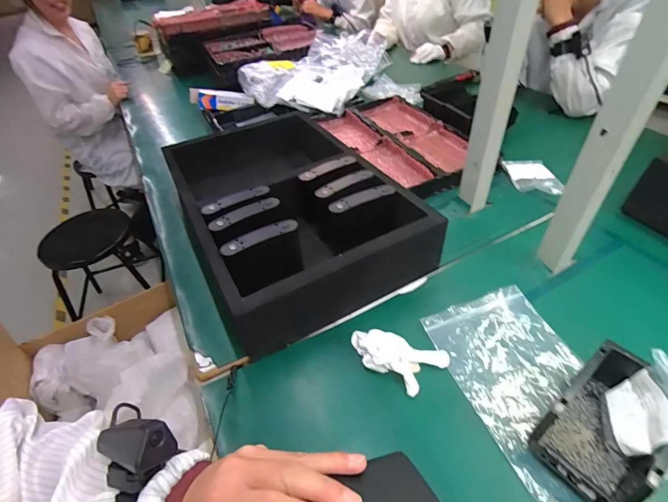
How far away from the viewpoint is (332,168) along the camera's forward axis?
717 mm

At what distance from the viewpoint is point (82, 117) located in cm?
149.9

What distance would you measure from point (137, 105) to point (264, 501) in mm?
1697

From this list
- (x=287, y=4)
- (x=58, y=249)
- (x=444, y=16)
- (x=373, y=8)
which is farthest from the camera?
(x=287, y=4)

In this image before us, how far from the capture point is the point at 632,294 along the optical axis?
58.8cm

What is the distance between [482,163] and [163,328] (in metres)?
1.059

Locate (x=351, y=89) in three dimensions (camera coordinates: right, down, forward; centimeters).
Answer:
(5.7, -52.8, 117.7)

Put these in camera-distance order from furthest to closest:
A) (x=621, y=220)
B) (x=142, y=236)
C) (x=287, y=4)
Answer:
(x=287, y=4), (x=142, y=236), (x=621, y=220)

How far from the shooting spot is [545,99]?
1190 millimetres

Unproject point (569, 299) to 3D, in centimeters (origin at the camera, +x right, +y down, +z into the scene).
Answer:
(38.6, 8.0, 59.9)

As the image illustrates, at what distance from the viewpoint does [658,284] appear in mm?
598

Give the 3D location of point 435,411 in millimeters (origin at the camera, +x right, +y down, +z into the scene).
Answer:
(133, 211, 473)

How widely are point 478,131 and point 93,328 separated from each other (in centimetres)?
119.9

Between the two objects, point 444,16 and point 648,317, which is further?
point 444,16

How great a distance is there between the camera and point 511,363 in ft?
1.705

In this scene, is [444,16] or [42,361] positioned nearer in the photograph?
[42,361]

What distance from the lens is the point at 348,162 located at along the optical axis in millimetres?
726

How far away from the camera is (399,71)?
1566mm

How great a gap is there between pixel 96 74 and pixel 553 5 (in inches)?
72.70

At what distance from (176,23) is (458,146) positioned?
5.349 feet

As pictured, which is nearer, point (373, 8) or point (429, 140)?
point (429, 140)

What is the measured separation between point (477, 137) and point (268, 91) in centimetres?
80.1

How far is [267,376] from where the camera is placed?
0.526 m
